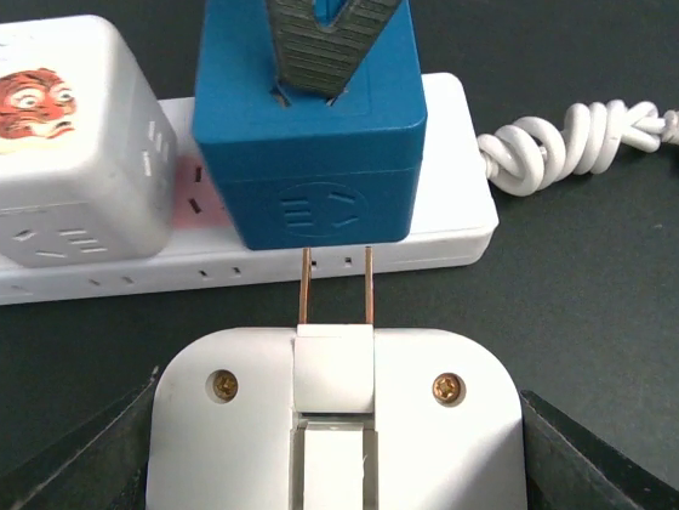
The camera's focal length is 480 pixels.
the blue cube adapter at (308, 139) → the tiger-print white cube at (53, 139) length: 6.6 cm
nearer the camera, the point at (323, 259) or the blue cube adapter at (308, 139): the blue cube adapter at (308, 139)
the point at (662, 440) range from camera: 16.1 cm
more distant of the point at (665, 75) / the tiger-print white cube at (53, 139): the point at (665, 75)
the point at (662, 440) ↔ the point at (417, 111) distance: 14.1 cm
